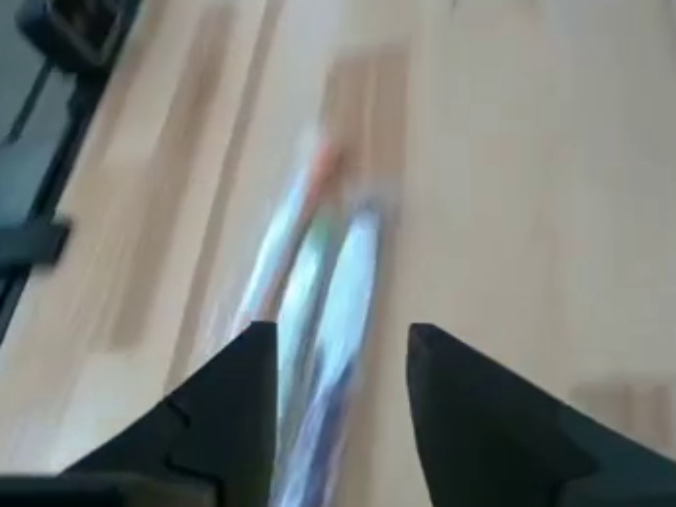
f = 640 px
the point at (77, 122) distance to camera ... 0.339 metres
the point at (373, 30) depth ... 0.282 metres
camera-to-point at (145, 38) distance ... 0.358 metres
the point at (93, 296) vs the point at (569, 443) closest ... the point at (569, 443)
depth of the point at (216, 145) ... 0.282 metres
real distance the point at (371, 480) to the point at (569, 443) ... 0.122 metres
